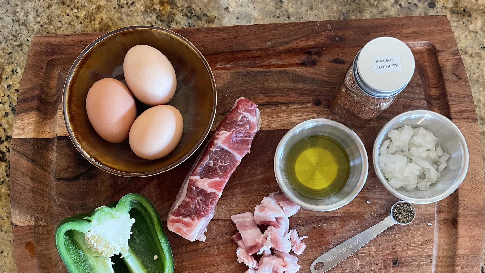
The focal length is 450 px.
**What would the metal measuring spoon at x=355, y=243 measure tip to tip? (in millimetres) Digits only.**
116

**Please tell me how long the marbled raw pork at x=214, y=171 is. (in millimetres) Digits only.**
142

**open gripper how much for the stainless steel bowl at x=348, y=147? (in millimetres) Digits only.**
88

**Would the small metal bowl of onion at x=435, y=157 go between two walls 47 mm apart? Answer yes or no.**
no

